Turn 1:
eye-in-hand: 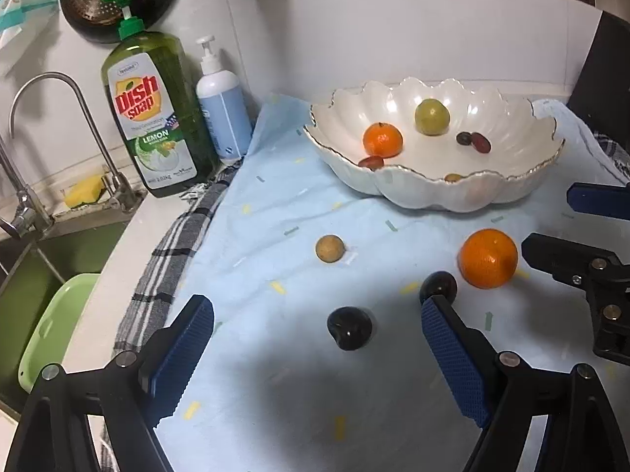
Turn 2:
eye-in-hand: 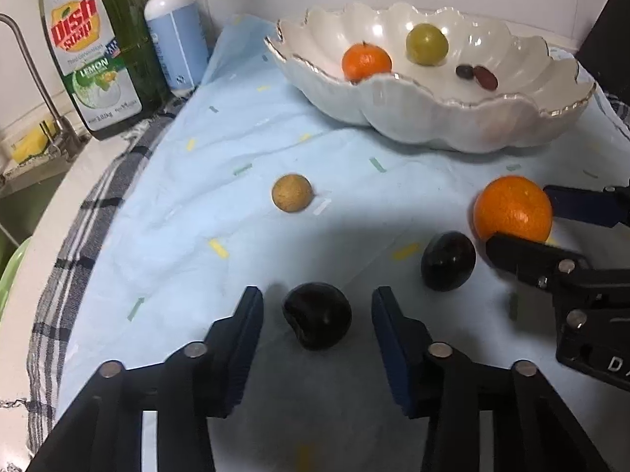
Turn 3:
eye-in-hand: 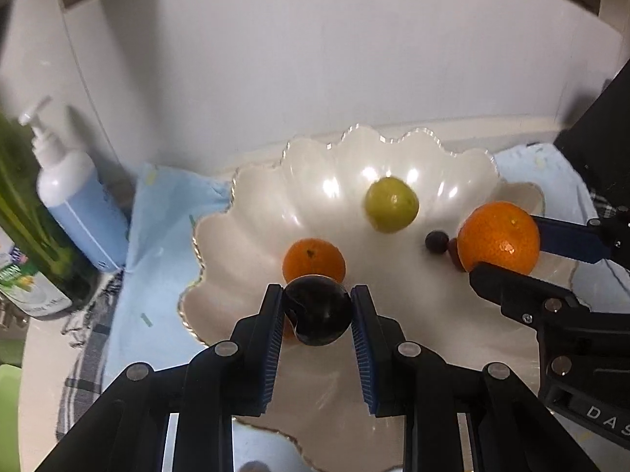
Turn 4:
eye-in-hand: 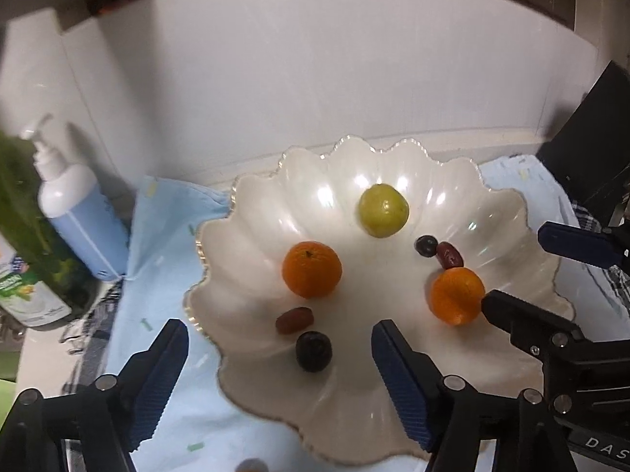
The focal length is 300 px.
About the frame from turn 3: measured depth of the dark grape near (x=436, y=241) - 24 cm.
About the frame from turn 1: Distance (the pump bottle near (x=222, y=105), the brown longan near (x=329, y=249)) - 25 cm.
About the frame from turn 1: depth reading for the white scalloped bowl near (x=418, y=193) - 22 cm.
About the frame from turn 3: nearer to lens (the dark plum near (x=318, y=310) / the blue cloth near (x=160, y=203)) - The dark plum.
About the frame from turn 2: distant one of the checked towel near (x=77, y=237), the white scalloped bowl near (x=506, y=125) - The checked towel.
